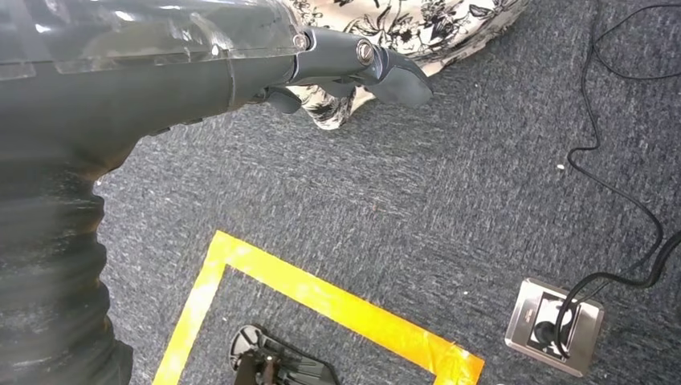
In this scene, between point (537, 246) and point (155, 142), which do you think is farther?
point (155, 142)

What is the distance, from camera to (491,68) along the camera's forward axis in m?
0.649

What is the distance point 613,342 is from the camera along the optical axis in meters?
0.506

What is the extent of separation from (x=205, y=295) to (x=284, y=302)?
0.190 metres

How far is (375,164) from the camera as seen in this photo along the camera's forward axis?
675 millimetres

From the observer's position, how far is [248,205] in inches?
29.40

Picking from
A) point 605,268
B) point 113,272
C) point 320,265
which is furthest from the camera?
point 113,272

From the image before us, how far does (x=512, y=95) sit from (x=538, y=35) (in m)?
0.127

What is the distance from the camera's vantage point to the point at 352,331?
2.046 feet

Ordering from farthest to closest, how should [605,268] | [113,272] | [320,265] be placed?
[113,272] → [320,265] → [605,268]

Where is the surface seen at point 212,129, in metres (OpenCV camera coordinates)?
(-0.306, -0.145, 0.824)

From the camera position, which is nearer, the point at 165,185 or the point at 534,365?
the point at 534,365

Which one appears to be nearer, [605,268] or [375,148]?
[605,268]

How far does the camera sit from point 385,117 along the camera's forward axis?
2.264 feet

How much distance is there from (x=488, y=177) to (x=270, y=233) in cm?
43.5

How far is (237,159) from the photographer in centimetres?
78.1

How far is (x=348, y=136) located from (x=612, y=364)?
56.6cm

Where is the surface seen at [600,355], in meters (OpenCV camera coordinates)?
(0.384, 0.245, 0.507)

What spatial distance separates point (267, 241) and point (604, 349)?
59.3 centimetres

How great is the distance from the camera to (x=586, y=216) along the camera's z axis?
21.67 inches

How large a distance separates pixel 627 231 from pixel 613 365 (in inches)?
7.86

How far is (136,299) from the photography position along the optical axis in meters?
0.791

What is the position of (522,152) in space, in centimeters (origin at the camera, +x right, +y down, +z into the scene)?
(31.7, -6.5, 60.2)
